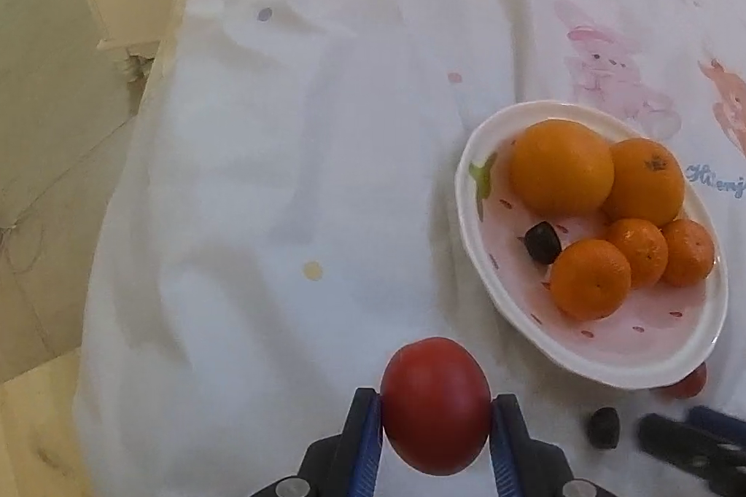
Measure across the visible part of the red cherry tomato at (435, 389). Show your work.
Physical span ≈ 3.8 cm
Endpoints: (435, 337), (435, 474)
Span in the image = 474 − 337 = 137 px
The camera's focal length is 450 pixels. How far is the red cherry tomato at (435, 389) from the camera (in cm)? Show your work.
Distance = focal length × physical span / span in the image = 450 × 3.8 / 137 = 12.5 cm
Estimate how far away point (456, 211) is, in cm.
24.4
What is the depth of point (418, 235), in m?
0.23
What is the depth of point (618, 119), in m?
0.31
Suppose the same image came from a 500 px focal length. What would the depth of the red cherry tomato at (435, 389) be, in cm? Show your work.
Distance = focal length × physical span / span in the image = 500 × 3.8 / 137 = 13.9 cm
